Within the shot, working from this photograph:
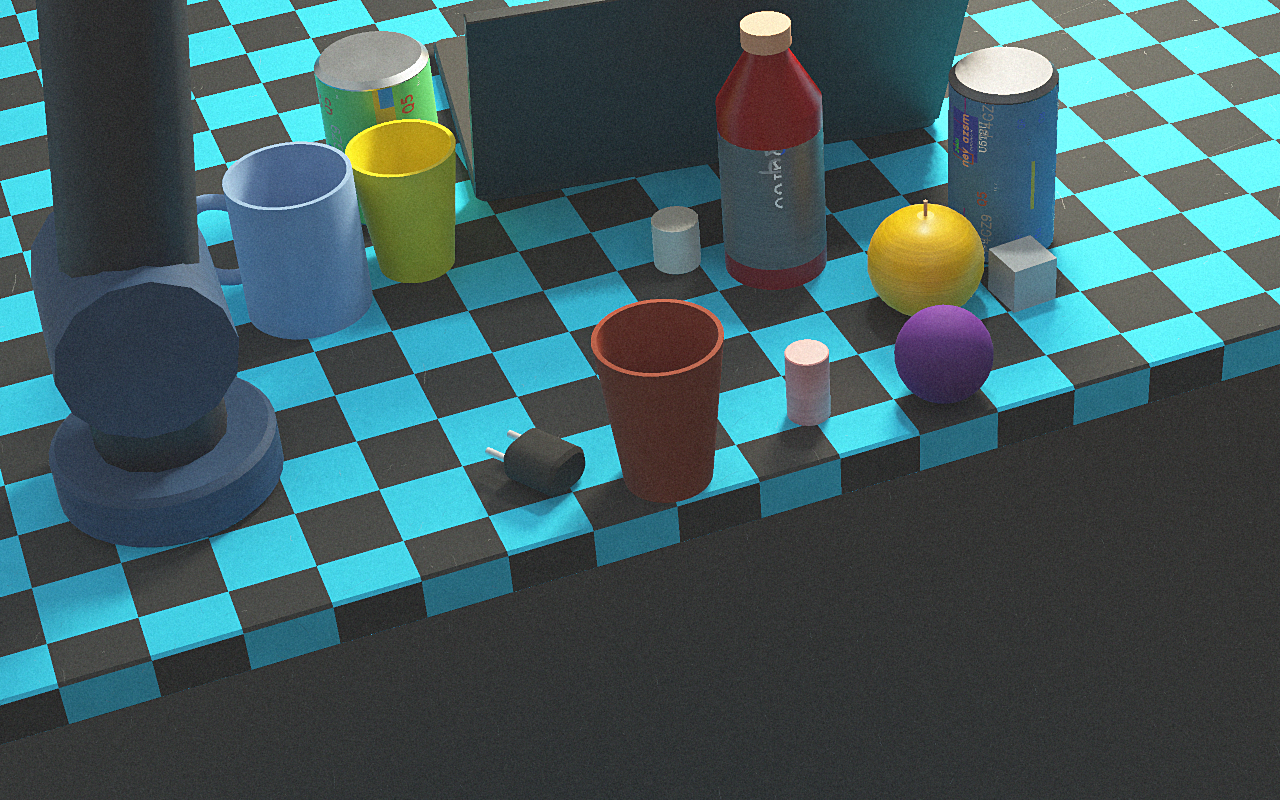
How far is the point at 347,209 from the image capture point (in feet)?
4.88

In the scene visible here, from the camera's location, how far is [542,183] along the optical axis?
162.5 cm

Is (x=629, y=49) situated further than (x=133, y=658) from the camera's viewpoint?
Yes

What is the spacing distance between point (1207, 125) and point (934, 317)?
35.7cm

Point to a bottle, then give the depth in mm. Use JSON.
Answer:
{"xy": [771, 161], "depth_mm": 1466}

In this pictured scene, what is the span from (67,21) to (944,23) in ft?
1.94

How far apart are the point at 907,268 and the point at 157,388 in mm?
443

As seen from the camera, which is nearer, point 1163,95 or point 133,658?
point 133,658

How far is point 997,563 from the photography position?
2.58 metres

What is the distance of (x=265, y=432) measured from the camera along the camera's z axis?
1383 mm

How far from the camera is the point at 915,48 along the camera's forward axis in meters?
1.57

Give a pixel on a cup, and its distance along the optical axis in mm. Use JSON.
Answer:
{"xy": [407, 196], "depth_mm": 1509}

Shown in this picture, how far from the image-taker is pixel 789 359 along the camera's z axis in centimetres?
138.8

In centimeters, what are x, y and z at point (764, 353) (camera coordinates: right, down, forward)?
(7.5, -2.8, 146.9)

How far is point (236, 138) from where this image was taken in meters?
1.72

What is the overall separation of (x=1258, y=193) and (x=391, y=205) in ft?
1.81

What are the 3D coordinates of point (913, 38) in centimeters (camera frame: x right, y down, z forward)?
(17.4, -23.0, 156.4)

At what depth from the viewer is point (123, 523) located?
135.0cm

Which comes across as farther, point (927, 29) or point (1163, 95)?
point (1163, 95)
